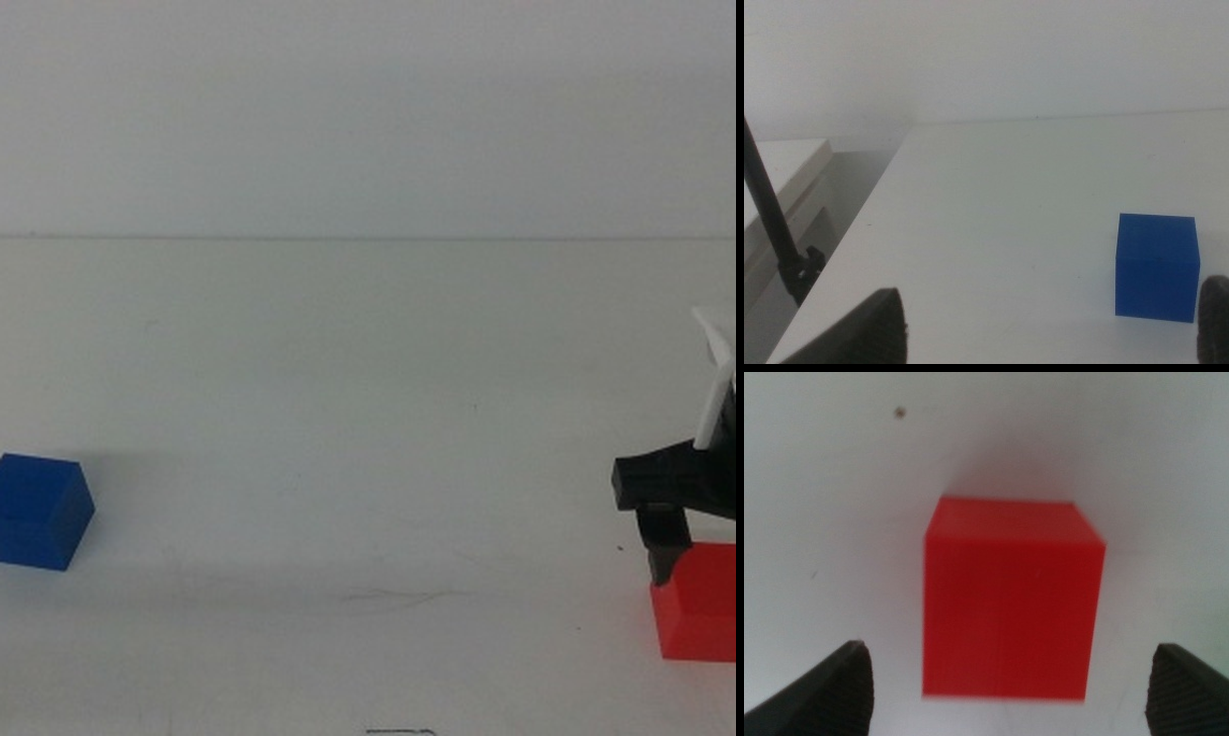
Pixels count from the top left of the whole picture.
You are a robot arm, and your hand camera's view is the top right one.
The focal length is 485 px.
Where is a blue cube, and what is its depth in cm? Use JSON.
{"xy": [1156, 267], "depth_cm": 30.2}
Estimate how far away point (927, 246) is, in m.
0.424
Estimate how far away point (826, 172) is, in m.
0.655
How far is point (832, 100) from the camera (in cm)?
63.9
